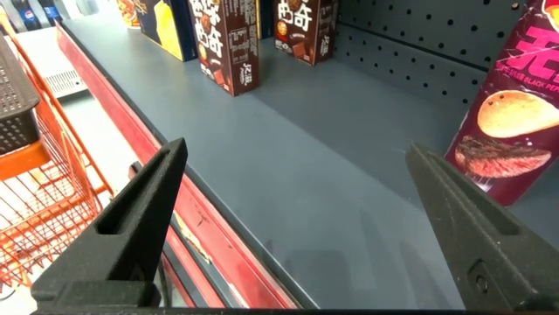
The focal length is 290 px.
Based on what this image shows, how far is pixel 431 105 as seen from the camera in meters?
0.360

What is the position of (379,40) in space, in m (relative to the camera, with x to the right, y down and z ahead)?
(0.139, -0.162, 0.399)

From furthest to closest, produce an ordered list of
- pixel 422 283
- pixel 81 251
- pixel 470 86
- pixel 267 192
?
1. pixel 470 86
2. pixel 267 192
3. pixel 422 283
4. pixel 81 251

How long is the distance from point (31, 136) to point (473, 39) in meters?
0.655

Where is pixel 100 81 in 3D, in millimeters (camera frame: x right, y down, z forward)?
(-260, -110, 417)

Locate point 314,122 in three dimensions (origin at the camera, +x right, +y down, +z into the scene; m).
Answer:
(0.041, -0.042, 0.343)

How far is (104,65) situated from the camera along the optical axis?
450mm

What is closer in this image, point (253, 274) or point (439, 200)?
point (439, 200)

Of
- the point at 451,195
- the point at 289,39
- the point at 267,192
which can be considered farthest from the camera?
the point at 289,39

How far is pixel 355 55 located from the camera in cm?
43.8

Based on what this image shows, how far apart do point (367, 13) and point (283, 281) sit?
361mm

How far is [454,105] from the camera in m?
0.357

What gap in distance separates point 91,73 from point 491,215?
1.751 feet

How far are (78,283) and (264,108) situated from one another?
12.49 inches

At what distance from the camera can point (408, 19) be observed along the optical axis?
14.17 inches

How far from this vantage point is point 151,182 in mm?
94

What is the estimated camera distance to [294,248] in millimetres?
231

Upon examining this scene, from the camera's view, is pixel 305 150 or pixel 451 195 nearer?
pixel 451 195

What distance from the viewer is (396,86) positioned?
40.7cm

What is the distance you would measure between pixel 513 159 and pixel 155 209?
0.270 meters

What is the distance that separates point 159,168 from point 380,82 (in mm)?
367

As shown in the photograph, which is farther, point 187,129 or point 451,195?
point 187,129

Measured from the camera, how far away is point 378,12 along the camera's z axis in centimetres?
38.3
